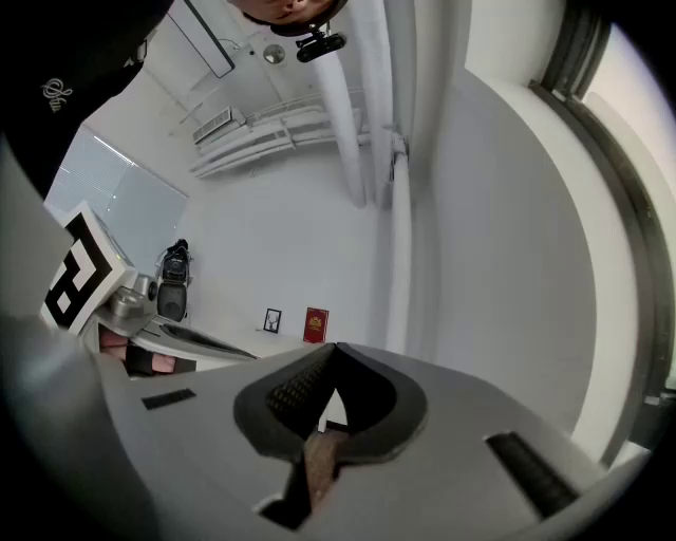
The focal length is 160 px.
the surface at (337, 318) vs the surface at (468, 314), which is further away
the surface at (337, 318)
Find the distance between the surface at (350, 311) and the camera. Give it in centimeters. A rough figure will do. Spell it out.
one hundred twenty-three centimetres
Estimate how far from the lens the surface at (473, 370) is. Give it in centimeters. A rough figure will do. Spell it out.
thirty-five centimetres
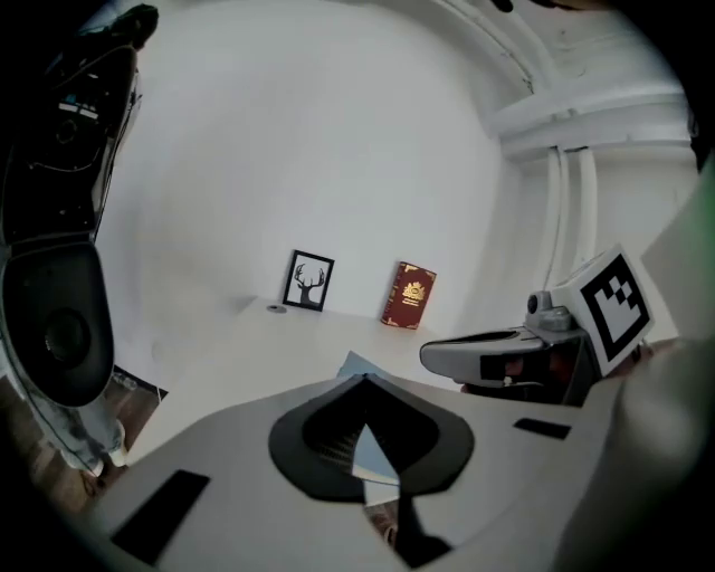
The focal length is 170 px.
the surface at (364, 180) vs the surface at (228, 350), which is further away
the surface at (364, 180)
Find the distance between the surface at (297, 352) and the camera. Give it in centimeters. A rough figure will do. Spell it out.
thirty-five centimetres
Estimate how far from the lens the surface at (474, 248) is. Give it in centimeters. A rough figure will do. Spell it out.
eighty centimetres
